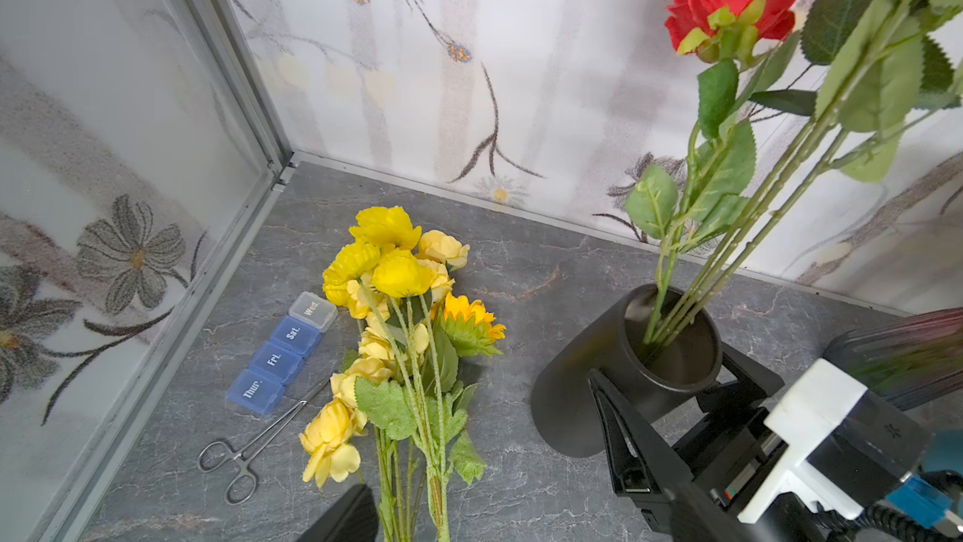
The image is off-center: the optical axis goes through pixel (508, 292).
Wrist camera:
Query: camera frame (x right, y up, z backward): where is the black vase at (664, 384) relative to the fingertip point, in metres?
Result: (0.084, 0.001, -0.122)
